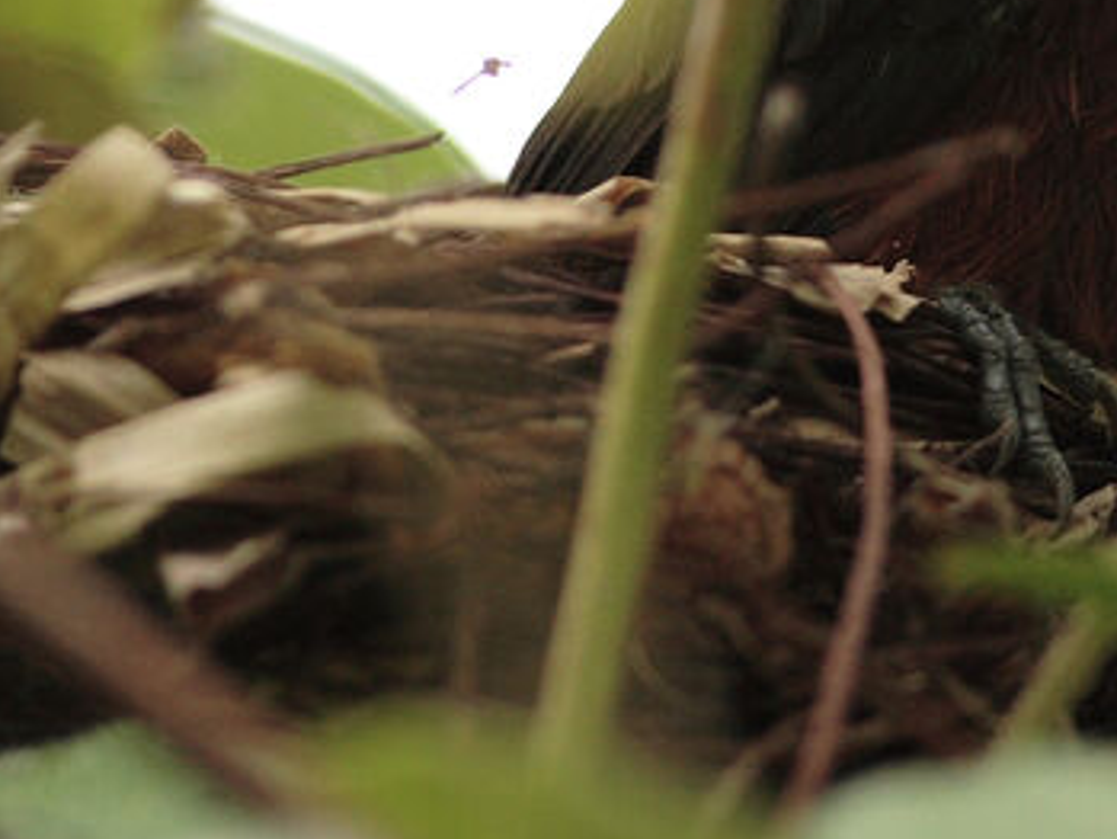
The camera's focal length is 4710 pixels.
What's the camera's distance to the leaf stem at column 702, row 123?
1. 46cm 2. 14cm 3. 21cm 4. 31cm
4
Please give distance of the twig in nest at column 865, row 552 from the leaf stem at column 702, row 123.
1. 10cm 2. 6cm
2
